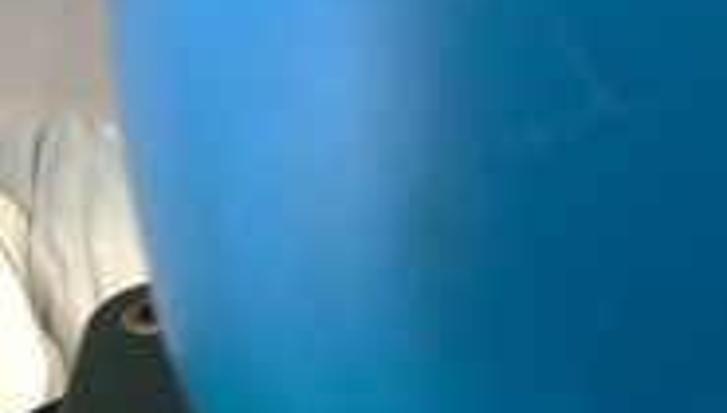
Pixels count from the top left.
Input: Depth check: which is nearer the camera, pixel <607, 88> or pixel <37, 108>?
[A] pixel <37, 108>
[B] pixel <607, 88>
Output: [B] pixel <607, 88>
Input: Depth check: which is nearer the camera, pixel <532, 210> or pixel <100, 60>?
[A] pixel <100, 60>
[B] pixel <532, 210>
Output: [B] pixel <532, 210>
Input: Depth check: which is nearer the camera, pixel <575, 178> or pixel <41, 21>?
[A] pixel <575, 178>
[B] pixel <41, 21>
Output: [A] pixel <575, 178>
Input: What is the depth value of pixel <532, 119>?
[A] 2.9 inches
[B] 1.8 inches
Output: [B] 1.8 inches
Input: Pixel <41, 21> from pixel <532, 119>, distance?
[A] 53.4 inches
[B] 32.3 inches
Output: [A] 53.4 inches
